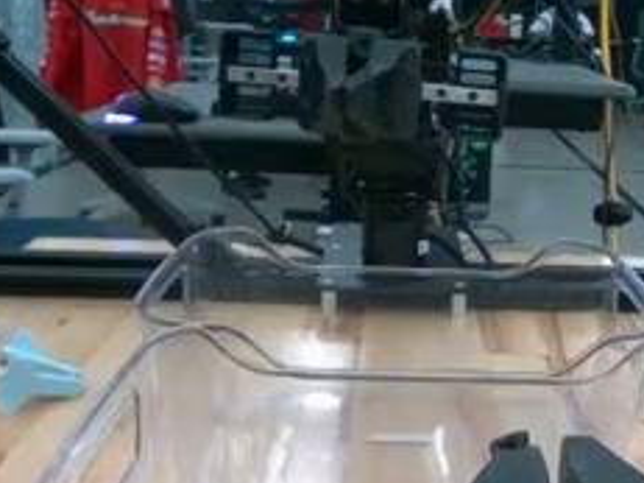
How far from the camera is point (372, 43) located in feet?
1.865

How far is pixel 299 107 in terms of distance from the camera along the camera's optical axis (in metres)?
0.591

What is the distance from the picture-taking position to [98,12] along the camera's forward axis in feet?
11.173

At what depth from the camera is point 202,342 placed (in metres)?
0.415

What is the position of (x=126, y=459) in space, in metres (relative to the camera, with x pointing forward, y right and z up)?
(0.370, -0.076, -0.087)

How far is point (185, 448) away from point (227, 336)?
5.5 centimetres

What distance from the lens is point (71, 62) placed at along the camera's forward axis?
3.391m

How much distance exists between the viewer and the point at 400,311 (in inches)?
28.54

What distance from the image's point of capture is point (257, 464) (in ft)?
1.634

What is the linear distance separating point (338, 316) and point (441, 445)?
0.223m

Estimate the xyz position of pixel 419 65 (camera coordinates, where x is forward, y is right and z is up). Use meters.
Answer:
(0.556, 0.061, 0.106)

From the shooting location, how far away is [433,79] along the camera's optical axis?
1.904ft

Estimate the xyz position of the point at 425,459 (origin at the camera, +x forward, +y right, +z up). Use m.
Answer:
(0.503, 0.059, -0.123)

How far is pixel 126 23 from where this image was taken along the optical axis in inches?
132.80
